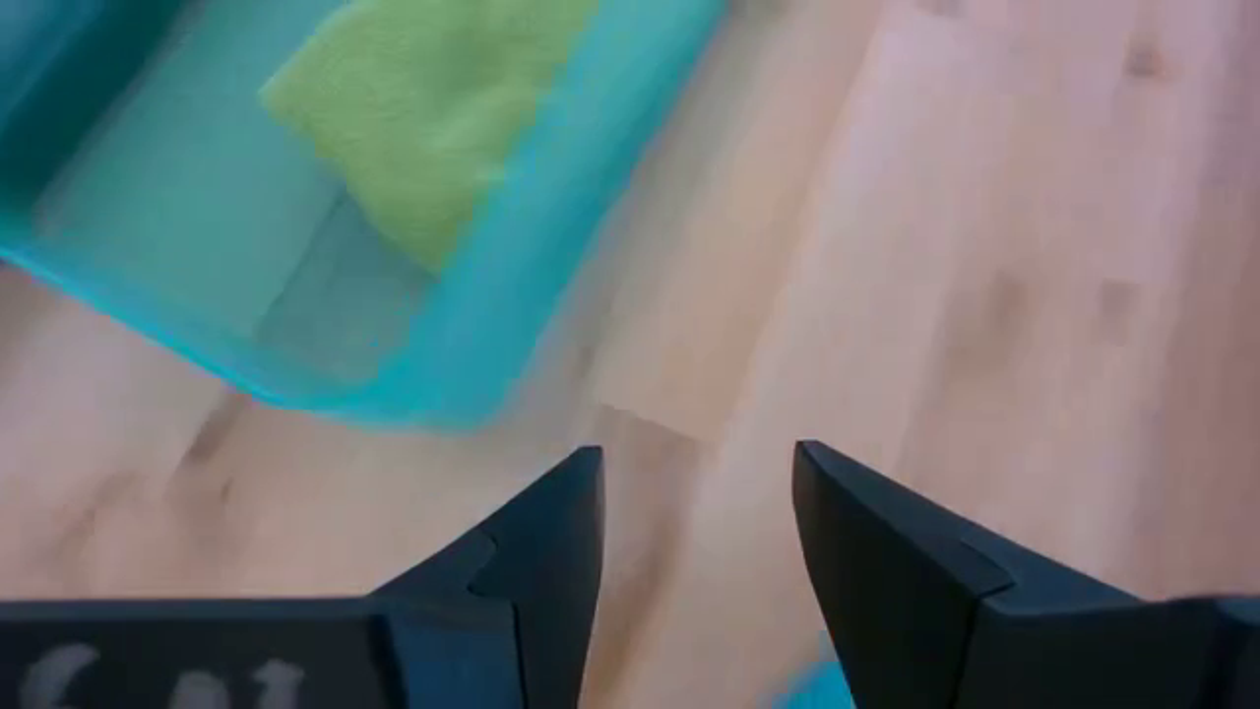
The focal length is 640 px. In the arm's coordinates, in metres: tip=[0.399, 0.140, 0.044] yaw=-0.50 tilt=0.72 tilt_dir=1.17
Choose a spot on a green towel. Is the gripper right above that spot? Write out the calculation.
Green towel: pixel (414, 87)
Where the gripper would land: (696, 511)
Error right in the picture ≈ -0.081 m
Error up in the picture ≈ 0.125 m
Picture right, in the arm's axes = (cos(yaw), sin(yaw)) = (cos(-0.50), sin(-0.50)) = (0.878, -0.479)
Picture up, in the arm's axes = (-sin(yaw), cos(yaw)) = (0.479, 0.878)
Move = error right · picture right + error up · picture up = -0.081 · (0.878, -0.479) + 0.125 · (0.479, 0.878) = (-0.011, 0.149) m
Goal = tip + move = (0.399, 0.140) + (-0.011, 0.149) = (0.388, 0.289) m
Length of the move = √((-0.011)² + 0.149²) = 0.149 m
Lined up (within 0.02 m)? 0.149 ≥ 0.02, so no
